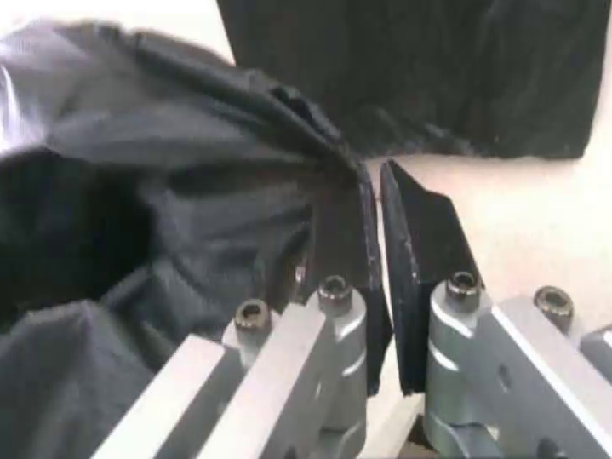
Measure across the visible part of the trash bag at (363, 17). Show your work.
Real size ≈ 30.2 cm
Edges: (223, 17), (608, 17)
Size in the image = 608 - 223 = 385 px
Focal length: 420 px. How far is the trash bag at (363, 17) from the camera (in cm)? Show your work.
Depth = focal length · real size / size in the image = 420 · 30.2 / 385 = 32.9 cm
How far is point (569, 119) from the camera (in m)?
0.336
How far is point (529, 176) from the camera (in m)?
0.372
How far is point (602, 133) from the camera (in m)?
0.328
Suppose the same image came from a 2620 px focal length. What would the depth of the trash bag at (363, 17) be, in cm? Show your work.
Depth = focal length · real size / size in the image = 2620 · 30.2 / 385 = 205.5 cm
